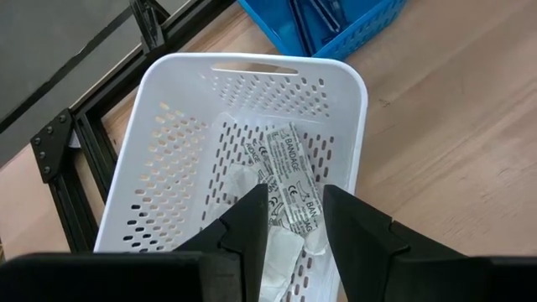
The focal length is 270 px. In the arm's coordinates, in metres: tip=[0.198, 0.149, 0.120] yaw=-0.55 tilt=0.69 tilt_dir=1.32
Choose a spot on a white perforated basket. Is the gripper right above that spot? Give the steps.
White perforated basket: at (168, 168)
Where the gripper would land: (316, 219)
Offset right in the picture ~ -0.112 m
Offset up in the picture ~ 0.039 m
Picture right, in the arm's axes = (cos(yaw), sin(yaw)) = (cos(-0.55), sin(-0.55)) = (0.853, -0.523)
Picture up, in the arm's axes = (-sin(yaw), cos(yaw)) = (0.523, 0.853)
Move = offset right * picture right + offset up * picture up = -0.112 * (0.853, -0.523) + 0.039 * (0.523, 0.853) = (-0.075, 0.092) m
Target = tip + move = (0.198, 0.149) + (-0.075, 0.092) = (0.123, 0.241) m
Distance to move = sqrt((-0.075)**2 + 0.092**2) = 0.119 m
Lined up (within 0.02 m)? 0.119 >= 0.02, so no
